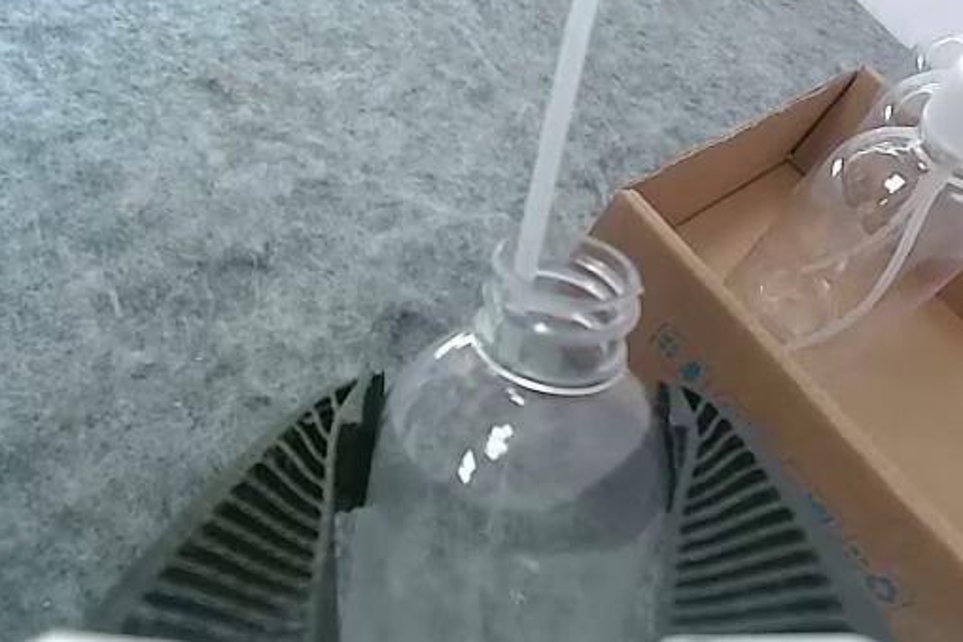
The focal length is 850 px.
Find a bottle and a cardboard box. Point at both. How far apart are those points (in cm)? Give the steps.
Bottle: at (506, 533), depth ≈ 11.1 cm
Cardboard box: at (952, 453), depth ≈ 31.7 cm
Gap across the image ≈ 16.6 cm
Depth gap = 31.7 - 11.1 = 20.6 cm
Straight-line distance = sqrt(gap across the image^2 + depth gap^2) = sqrt(16.6^2 + 20.6^2) = 26.5 cm
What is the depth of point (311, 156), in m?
0.307
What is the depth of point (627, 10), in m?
0.451
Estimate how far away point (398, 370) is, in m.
0.263
